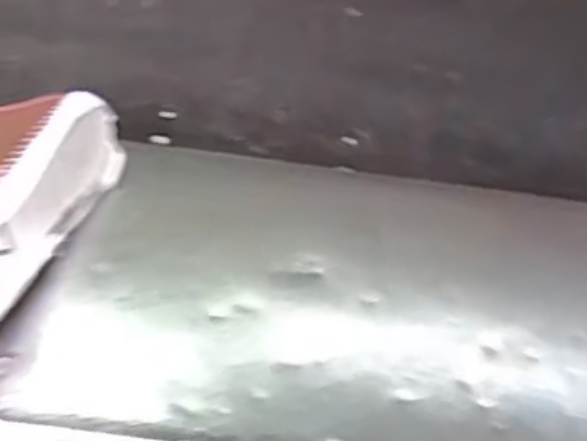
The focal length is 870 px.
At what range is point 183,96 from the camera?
67.6cm

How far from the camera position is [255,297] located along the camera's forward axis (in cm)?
50.2

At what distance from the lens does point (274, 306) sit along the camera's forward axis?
1.643 ft

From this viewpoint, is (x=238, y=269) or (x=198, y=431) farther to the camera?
(x=238, y=269)

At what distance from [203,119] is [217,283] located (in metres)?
0.20

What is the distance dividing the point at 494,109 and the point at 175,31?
0.27 metres

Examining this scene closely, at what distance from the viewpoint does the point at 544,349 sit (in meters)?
0.51

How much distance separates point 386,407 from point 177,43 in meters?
0.38

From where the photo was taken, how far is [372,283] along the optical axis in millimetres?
524

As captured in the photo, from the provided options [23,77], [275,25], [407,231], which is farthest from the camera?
[275,25]

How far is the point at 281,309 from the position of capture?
0.50 meters

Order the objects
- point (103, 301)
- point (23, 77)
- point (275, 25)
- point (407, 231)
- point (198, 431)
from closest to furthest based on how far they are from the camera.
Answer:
point (198, 431), point (103, 301), point (407, 231), point (23, 77), point (275, 25)

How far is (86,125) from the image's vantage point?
0.51m

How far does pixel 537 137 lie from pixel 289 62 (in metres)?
0.20

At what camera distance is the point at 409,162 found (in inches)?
26.34

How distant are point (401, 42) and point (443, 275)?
29.3cm

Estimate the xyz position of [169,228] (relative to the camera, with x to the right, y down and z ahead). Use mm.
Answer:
(-76, 5, 527)

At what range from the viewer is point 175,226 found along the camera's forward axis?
1.732ft

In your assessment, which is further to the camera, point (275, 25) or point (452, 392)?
point (275, 25)

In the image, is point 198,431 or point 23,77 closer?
point 198,431

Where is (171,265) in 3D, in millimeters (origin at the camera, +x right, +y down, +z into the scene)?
(-72, 26, 509)

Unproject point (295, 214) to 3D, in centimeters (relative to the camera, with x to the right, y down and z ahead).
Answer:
(0.1, -0.4, 55.2)

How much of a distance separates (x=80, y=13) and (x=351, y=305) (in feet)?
1.25
